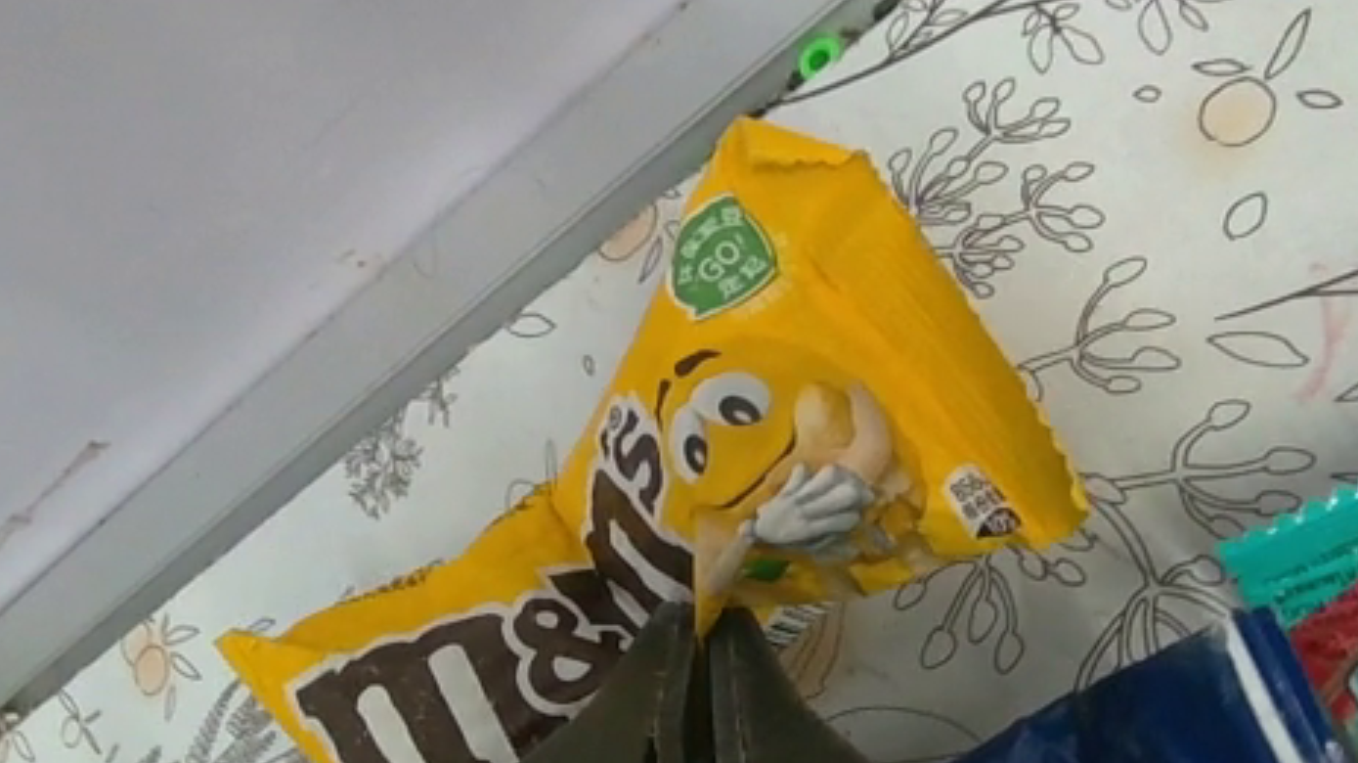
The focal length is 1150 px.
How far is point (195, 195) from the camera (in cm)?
19.1
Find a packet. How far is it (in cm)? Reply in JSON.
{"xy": [816, 429], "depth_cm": 12.5}
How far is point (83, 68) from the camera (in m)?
0.161
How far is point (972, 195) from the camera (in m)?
0.161
